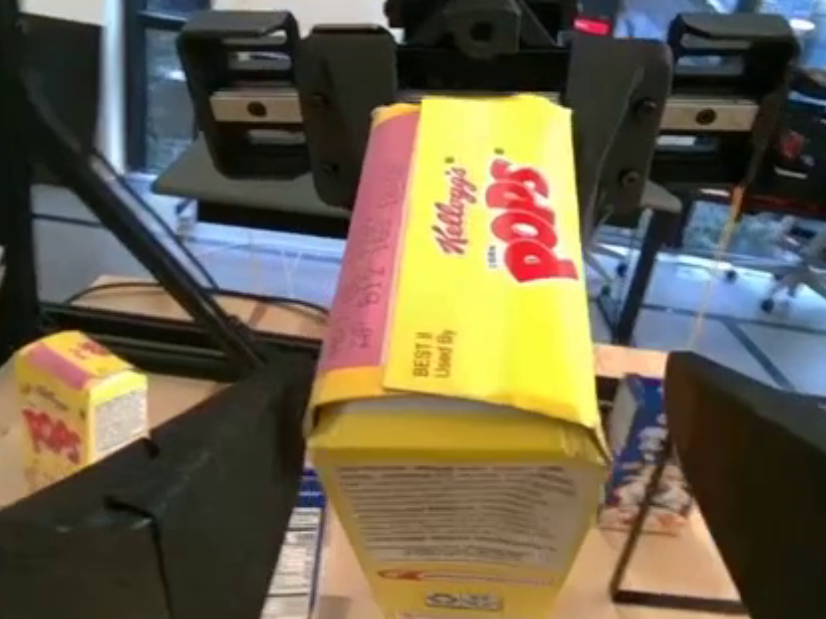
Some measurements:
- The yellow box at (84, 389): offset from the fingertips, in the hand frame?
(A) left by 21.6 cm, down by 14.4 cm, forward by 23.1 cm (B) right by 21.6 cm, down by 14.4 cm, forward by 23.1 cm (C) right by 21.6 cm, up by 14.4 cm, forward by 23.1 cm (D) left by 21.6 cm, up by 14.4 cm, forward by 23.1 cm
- (A)
